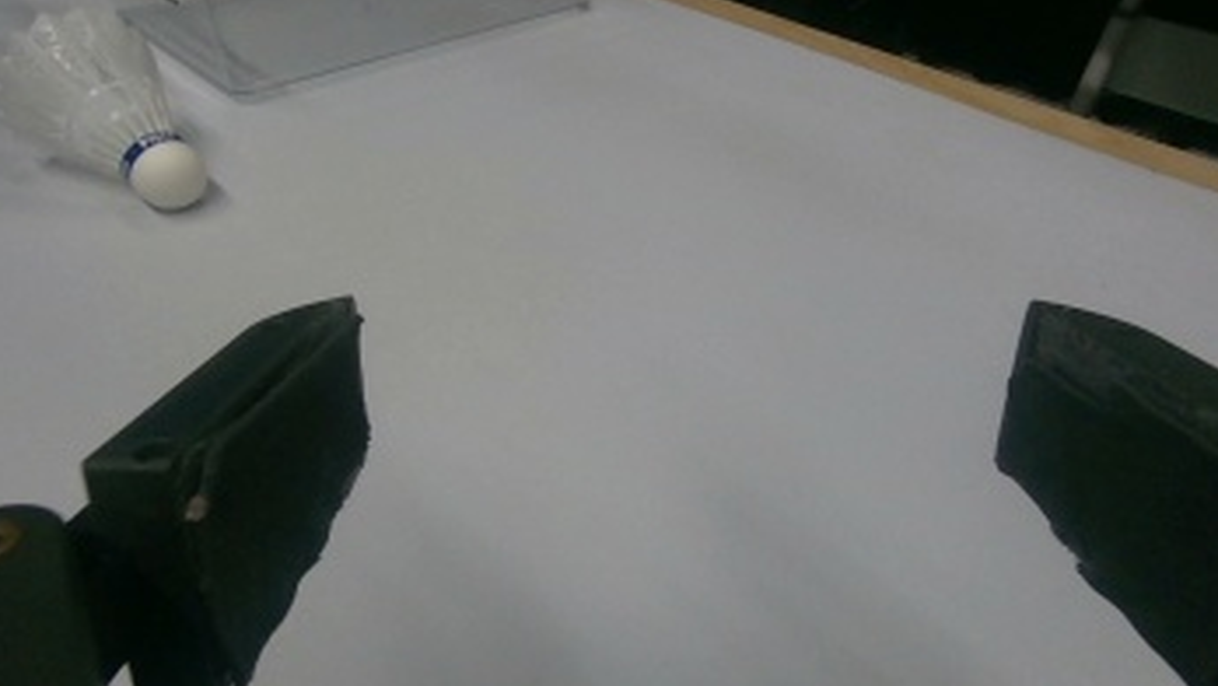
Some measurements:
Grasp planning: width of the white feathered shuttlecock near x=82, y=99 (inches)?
About 2.1 inches
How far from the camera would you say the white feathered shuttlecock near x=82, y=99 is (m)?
About 0.286 meters
